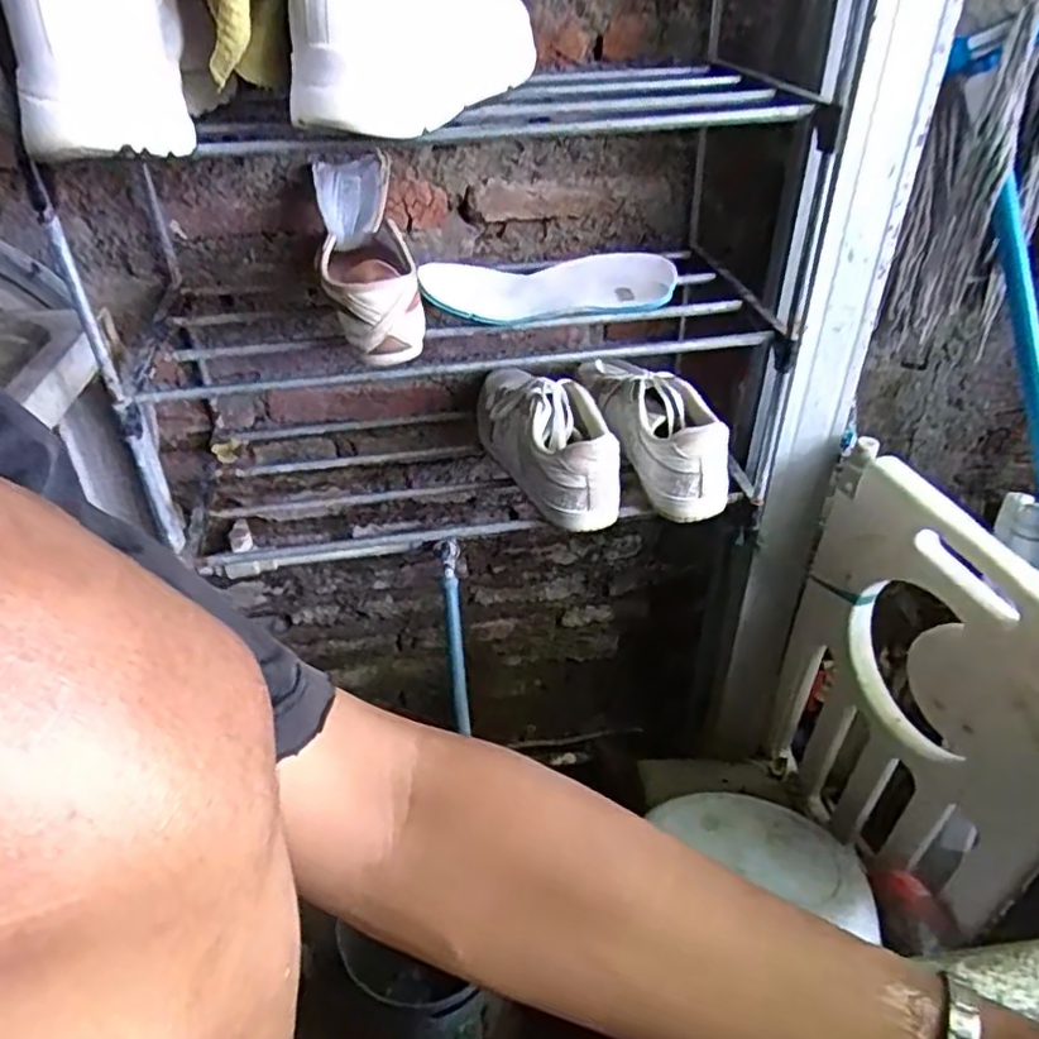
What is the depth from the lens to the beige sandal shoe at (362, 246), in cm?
67.4
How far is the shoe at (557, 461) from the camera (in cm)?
76.3
